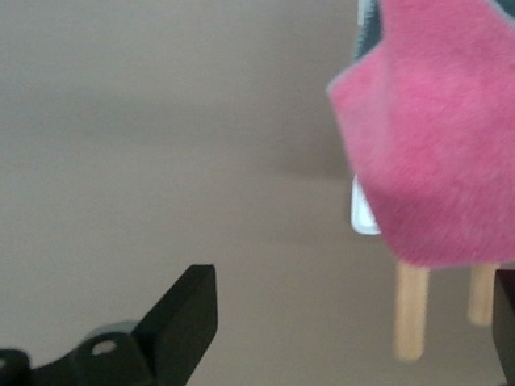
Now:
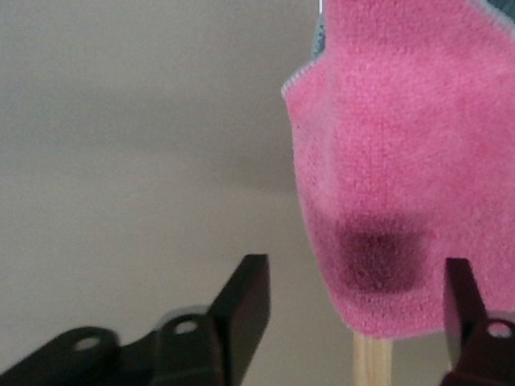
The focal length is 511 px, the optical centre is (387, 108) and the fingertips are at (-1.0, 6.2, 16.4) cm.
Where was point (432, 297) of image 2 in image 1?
[460, 235]
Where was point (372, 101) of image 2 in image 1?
[421, 80]
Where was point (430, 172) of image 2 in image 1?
[461, 135]
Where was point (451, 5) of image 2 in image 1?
[477, 12]
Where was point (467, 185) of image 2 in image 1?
[487, 149]
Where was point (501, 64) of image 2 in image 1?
[513, 57]
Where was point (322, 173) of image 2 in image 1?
[375, 144]
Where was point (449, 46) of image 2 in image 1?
[476, 41]
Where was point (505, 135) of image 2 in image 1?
out of view
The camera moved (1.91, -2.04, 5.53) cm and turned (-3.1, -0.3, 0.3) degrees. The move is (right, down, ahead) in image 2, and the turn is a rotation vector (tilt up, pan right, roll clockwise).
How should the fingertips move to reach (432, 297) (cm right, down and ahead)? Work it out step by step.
Same point in image 1: (460, 235)
Lens distortion: small
Without the rotation = (460, 235) rotated by (3.1, 0.3, -0.3) degrees = (462, 206)
Parallax in y = 206 - 297 = -91 px
Pixels from centre = 206 - 108 = 98 px
Depth = (focal length × move down - pixels from centre × move ahead) / parallax = (511 × (-2.04) - 98 × 5.53) / (-91) = (-1042.44 - 541.94) / (-91) = -1584.38 / (-91) = 17.4 cm
Right of the camera = (x - centre x) × depth / focal length = (432 - 387) × 17.4 / 511 = 1.5 cm
Down from the camera = (y - centre y) × depth / focal length = (297 - 108) × 17.4 / 511 = 6.4 cm
Offset = (right, down, depth) - fingertips = (1.5, 6.4, 17.4) - (-1.0, 6.2, 16.4) = (2.5, 0.2, 1.0) cm
Would closing now pinch that exact spot? maybe
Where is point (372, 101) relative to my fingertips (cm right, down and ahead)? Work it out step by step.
Same point in image 1: (421, 80)
Lens distortion: small
Without the rotation = (421, 80) rotated by (3.1, 0.3, -0.3) degrees = (424, 52)
Parallax in x = 424 - 372 = 52 px
Pixels from centre = 424 - 387 = 37 px
Depth = (focal length × move right - pixels from centre × move ahead) / parallax = (511 × 1.91 - 37 × 5.53) / 52 = (976.01 - 204.61) / 52 = 771.4 / 52 = 14.8 cm
Right of the camera = (x - centre x) × depth / focal length = (372 - 387) × 14.8 / 511 = -0.4 cm
Down from the camera = (y - centre y) × depth / focal length = (101 - 108) × 14.8 / 511 = -0.2 cm
Offset = (right, down, depth) - fingertips = (-0.4, -0.2, 14.8) - (-1.0, 6.2, 16.4) = (0.6, -6.4, -1.6) cm
Would closing now pinch that exact spot? no
